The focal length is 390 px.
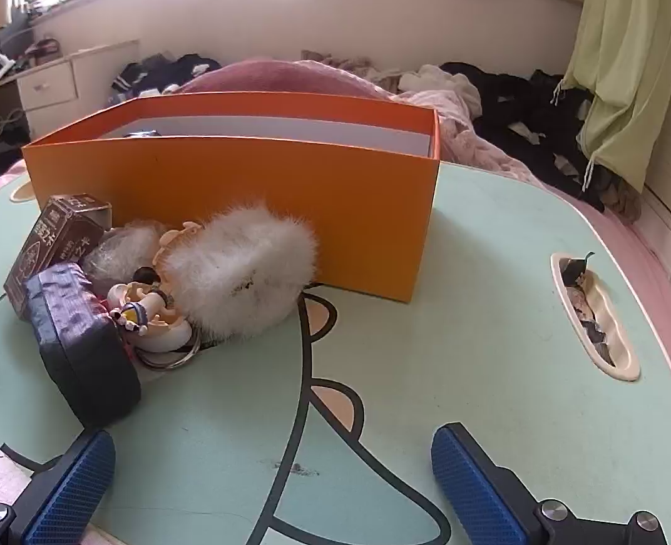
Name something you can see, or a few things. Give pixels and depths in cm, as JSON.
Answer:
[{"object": "small doll keychain", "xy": [148, 311], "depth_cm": 12.4}, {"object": "brown card deck", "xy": [54, 248], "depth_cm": 13.2}, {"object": "mint-green lap table", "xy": [460, 333], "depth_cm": 16.1}, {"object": "dark pouch", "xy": [85, 342], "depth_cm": 9.2}, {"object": "white fluffy pompom", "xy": [241, 276], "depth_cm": 12.9}, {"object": "open orange box", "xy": [248, 196], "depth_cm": 15.9}]

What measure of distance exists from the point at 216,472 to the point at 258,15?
60.24 inches

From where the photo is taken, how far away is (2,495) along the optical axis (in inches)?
2.30

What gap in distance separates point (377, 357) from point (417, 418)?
3.0 centimetres

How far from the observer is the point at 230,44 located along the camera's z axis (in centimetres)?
128.1

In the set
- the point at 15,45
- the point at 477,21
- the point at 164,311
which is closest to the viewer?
the point at 164,311

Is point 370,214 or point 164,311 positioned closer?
point 164,311

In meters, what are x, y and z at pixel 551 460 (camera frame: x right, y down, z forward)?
(0.081, 0.063, 0.112)

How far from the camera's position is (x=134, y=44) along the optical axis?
129.8cm

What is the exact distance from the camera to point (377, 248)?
16.2 centimetres

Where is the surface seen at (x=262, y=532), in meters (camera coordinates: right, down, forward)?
(-0.018, 0.071, 0.087)

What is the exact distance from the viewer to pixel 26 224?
22.6 cm

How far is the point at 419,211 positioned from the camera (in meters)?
0.15

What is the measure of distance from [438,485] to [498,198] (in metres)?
0.25

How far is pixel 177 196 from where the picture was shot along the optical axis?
0.542 feet

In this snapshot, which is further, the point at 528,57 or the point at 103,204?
the point at 528,57

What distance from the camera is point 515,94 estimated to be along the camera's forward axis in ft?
3.56

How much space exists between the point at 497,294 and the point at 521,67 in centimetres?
131.6
